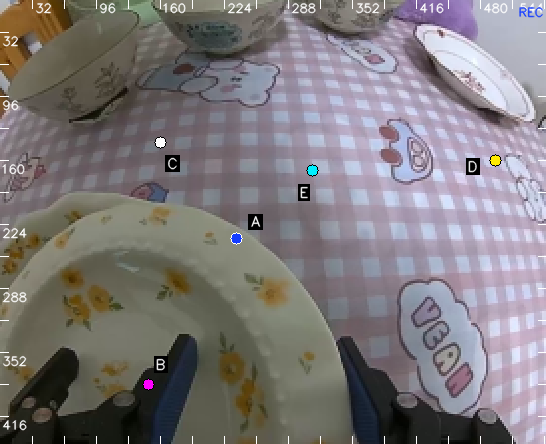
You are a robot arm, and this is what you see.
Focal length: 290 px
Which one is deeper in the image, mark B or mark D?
I'd go with mark D.
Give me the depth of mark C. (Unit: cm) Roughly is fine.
21 cm, roughly.
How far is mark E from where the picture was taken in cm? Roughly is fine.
Looks like 20 cm.
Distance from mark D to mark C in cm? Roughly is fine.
Roughly 30 cm.
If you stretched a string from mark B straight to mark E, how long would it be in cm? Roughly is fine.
They're about 16 cm apart.
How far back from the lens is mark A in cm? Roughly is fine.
Somewhere near 12 cm.
